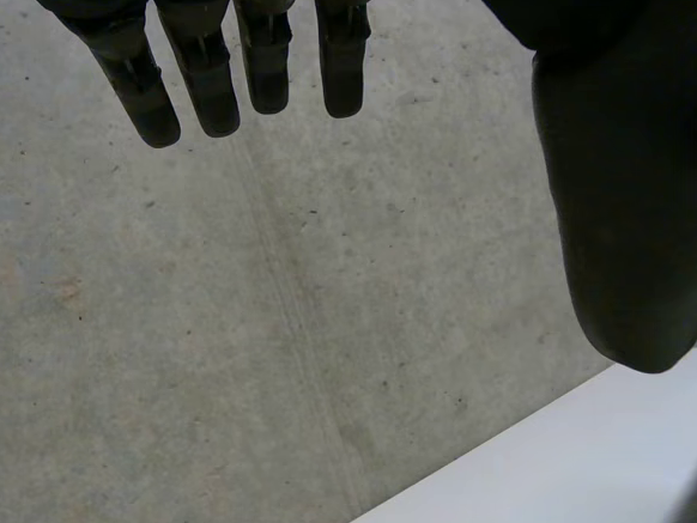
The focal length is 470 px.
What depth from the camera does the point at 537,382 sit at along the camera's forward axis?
801 millimetres

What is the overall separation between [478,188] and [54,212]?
630mm

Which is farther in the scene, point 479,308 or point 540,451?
point 479,308

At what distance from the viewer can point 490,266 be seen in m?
0.797

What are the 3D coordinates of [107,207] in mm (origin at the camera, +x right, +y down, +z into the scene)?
(-298, -67, 583)

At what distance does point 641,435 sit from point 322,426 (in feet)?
1.401

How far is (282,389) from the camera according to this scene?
24.95 inches

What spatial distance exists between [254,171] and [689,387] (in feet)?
2.383

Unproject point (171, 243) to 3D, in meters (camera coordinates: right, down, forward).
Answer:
(-0.227, -0.023, 0.606)

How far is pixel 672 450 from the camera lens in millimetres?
560

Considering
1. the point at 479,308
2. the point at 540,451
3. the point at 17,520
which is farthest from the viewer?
the point at 479,308

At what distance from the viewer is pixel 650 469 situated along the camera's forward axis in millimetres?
538

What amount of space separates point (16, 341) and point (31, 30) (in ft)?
1.235

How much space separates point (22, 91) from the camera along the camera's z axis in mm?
564

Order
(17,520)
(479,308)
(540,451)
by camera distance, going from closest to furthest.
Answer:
(17,520)
(540,451)
(479,308)

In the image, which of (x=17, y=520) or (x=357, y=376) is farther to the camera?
(x=357, y=376)

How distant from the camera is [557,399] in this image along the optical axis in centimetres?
80.7

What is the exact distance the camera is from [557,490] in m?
0.559

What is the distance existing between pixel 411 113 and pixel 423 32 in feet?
0.517

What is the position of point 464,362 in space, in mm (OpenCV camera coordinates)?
(185, 161, 750)

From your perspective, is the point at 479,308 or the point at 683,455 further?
the point at 479,308

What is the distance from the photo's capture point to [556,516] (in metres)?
0.512

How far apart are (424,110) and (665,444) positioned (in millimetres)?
594
